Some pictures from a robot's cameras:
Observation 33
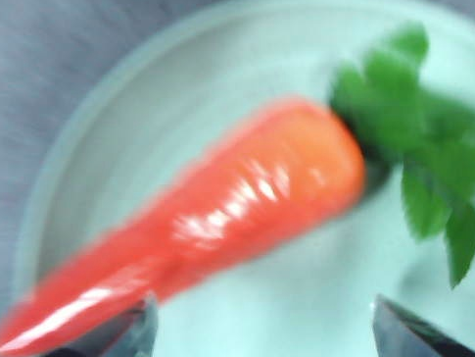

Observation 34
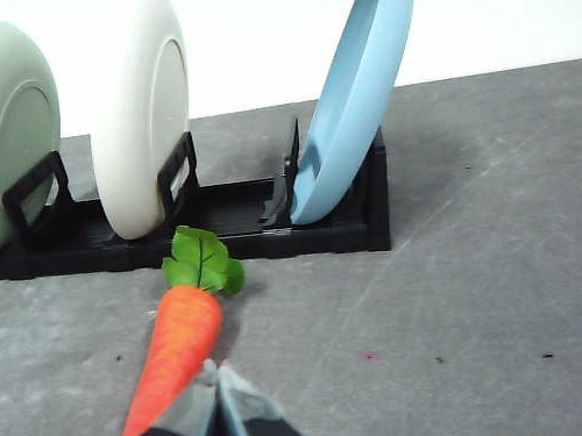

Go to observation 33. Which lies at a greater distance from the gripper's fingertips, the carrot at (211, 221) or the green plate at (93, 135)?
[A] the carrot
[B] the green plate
B
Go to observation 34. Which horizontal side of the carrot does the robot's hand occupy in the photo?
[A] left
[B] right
B
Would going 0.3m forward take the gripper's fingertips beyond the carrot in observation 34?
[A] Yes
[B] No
A
